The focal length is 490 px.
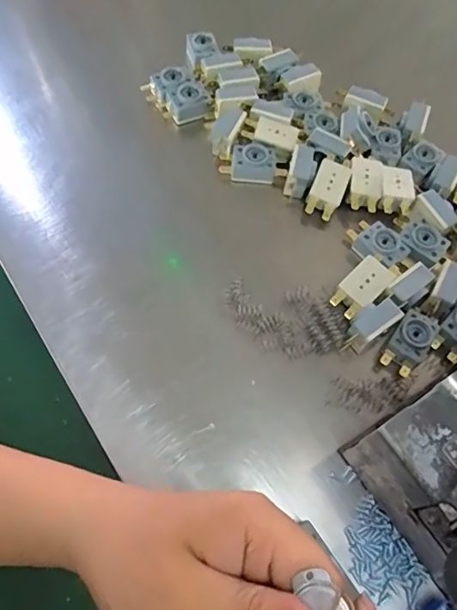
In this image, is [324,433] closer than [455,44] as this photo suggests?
Yes

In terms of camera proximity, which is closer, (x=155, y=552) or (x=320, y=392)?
(x=155, y=552)

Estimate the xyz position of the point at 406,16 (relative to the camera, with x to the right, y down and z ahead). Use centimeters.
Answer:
(21.1, -34.1, 57.4)

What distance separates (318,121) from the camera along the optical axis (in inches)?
17.66

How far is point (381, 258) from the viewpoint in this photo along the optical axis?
380 millimetres

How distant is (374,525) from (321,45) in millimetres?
466

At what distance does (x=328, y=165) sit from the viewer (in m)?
0.414

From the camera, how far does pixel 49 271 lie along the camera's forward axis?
37.5 cm

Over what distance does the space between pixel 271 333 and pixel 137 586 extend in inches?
7.76

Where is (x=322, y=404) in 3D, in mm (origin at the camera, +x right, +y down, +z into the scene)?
(66, 69, 340)

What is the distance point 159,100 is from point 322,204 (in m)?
0.186

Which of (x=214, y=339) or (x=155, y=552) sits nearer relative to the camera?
(x=155, y=552)

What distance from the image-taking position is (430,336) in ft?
1.154

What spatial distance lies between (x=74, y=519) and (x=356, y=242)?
0.285 metres

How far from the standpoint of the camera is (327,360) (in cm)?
35.3

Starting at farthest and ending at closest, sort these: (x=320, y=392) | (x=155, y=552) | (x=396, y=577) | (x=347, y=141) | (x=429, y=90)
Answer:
(x=429, y=90), (x=347, y=141), (x=320, y=392), (x=396, y=577), (x=155, y=552)

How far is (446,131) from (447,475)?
35.7 cm

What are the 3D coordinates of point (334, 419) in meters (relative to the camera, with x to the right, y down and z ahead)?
(0.073, 0.079, 0.335)

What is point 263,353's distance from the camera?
1.156 ft

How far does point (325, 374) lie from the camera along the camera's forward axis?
1.142 feet

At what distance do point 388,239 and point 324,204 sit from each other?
0.061 metres

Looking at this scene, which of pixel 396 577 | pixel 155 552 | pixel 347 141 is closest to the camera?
pixel 155 552

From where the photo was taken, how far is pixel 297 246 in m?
0.429
